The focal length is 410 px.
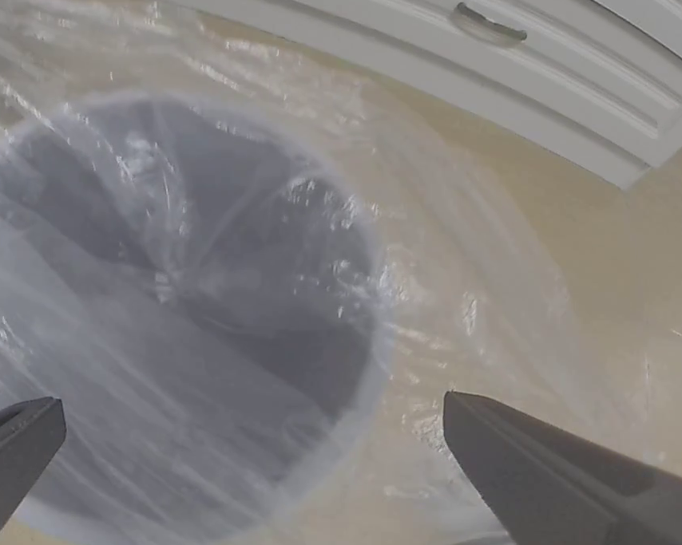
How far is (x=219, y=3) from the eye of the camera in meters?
0.59

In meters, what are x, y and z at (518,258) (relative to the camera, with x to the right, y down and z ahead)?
(0.244, -0.014, 0.568)

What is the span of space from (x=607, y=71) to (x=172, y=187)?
24.82 inches

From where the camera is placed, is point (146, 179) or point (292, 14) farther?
point (292, 14)

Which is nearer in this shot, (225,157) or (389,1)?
(225,157)

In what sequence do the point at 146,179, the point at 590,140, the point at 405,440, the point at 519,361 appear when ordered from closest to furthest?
the point at 146,179 < the point at 405,440 < the point at 519,361 < the point at 590,140

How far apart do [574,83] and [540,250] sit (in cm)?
25.6

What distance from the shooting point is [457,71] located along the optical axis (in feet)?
2.01

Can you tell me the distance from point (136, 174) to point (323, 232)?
0.12 meters

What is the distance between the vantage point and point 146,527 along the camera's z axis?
0.425 ft

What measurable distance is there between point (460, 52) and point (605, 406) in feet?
1.74

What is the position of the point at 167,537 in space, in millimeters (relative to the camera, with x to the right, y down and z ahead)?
(-56, 98, 130)

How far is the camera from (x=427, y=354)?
18.33 inches

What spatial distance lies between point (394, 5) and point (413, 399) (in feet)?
1.70

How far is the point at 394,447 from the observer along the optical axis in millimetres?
414

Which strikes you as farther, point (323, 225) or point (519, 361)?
point (519, 361)

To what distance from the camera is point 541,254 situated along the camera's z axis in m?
0.58

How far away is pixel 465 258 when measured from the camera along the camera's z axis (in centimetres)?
53.8

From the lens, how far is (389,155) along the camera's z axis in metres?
0.58

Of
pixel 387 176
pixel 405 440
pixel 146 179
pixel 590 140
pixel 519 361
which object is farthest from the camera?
pixel 590 140

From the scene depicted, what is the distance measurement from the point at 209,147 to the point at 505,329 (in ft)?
1.39

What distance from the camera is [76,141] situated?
0.19 m

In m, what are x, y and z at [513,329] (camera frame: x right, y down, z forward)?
(0.214, 0.074, 0.516)
